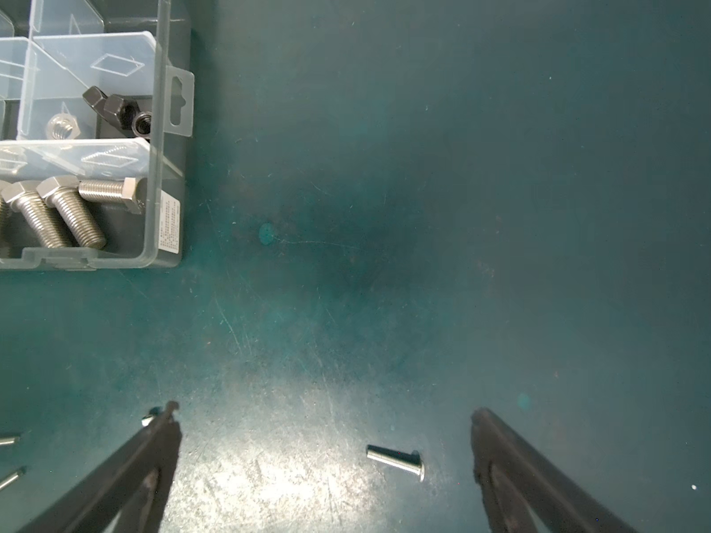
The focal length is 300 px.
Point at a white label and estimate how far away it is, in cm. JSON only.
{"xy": [169, 206], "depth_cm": 19.9}
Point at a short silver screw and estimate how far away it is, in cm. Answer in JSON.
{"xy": [57, 189], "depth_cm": 20.5}
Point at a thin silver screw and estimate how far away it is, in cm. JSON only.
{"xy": [392, 458], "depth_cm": 20.1}
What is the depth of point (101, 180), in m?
0.21
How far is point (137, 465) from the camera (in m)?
0.07
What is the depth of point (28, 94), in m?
0.18
